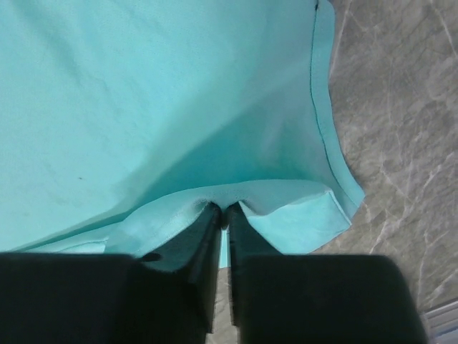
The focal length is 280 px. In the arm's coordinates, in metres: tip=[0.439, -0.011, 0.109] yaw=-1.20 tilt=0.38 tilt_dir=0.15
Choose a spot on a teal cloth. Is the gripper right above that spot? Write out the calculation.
Teal cloth: at (148, 110)
Going straight down, the gripper lands at: (219, 138)
Gap right in the picture ≈ -0.054 m
Gap up in the picture ≈ 0.025 m
Picture right, in the arm's axes = (cos(yaw), sin(yaw)) = (cos(-1.20), sin(-1.20)) = (0.362, -0.932)
Picture up, in the arm's axes = (-sin(yaw), cos(yaw)) = (0.932, 0.362)
Move = gap right · picture right + gap up · picture up = -0.054 · (0.362, -0.932) + 0.025 · (0.932, 0.362) = (0.004, 0.059) m
Goal = tip + move = (0.439, -0.011) + (0.004, 0.059) = (0.443, 0.048) m
Length of the move = √(0.004² + 0.059²) = 0.059 m
Lined up (within 0.02 m)? 0.059 ≥ 0.02, so no
